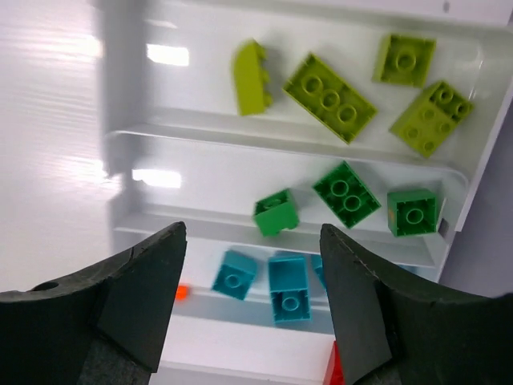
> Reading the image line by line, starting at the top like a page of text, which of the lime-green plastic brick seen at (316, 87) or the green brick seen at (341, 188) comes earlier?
the lime-green plastic brick
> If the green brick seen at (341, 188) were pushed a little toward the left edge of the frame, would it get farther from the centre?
no
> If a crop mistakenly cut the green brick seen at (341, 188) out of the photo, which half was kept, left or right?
left
